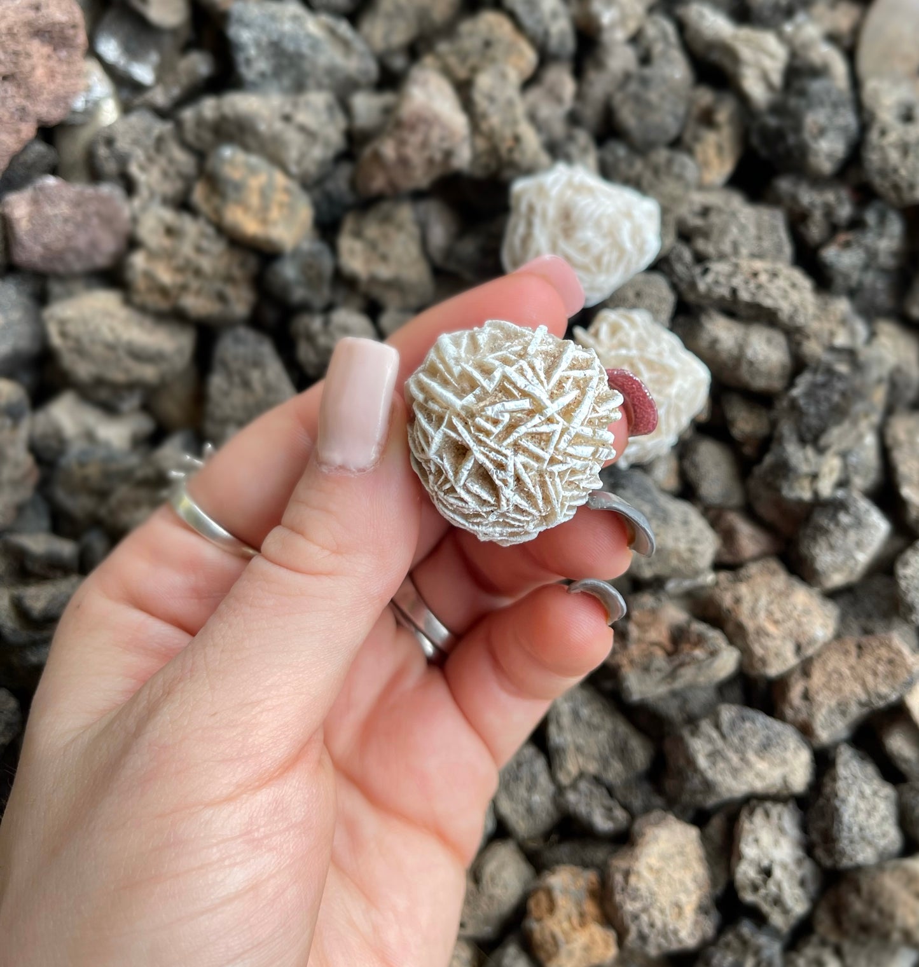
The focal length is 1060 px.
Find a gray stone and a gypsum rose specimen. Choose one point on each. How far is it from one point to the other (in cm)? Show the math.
Gray stone: pixel (272, 128), depth: about 19.5 cm
Gypsum rose specimen: pixel (510, 430), depth: about 13.1 cm
Offset in the image plane: about 7.1 cm
Depth offset = 19.5 - 13.1 = 6.4 cm
Straight-line distance = sqrt(offset in the image plane^2 + depth offset^2) = sqrt(7.1^2 + 6.4^2) = 9.6 cm
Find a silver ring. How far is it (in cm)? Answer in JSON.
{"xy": [421, 622], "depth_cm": 17.1}
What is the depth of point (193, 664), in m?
0.125
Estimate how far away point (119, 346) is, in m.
0.193
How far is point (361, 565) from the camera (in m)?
0.132
